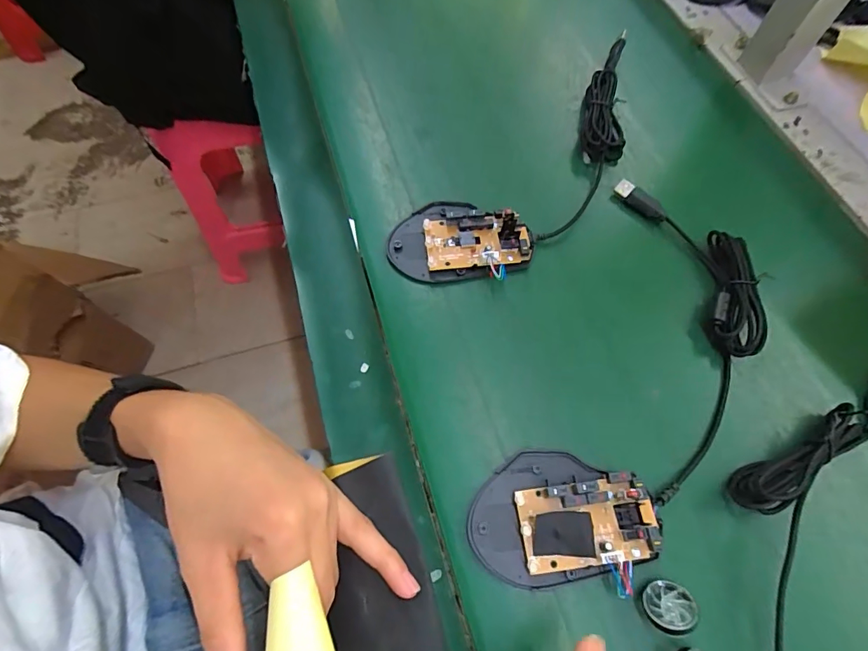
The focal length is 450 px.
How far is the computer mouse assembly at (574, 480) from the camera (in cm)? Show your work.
Edges: (710, 231), (549, 587)
True span ≈ 26.0 cm
Apparent span = sqrt((710 - 549)^2 + (587 - 231)^2) = 391 px
Distance from the camera = focal length * true span / apparent span = 450 * 26.0 / 391 = 29.9 cm
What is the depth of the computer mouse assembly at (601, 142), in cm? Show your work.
Edges: (387, 246), (625, 43)
True span ≈ 26.7 cm
Apparent span = sqrt((625 - 387)^2 + (246 - 43)^2) = 313 px
Distance from the camera = focal length * true span / apparent span = 450 * 26.7 / 313 = 38.4 cm
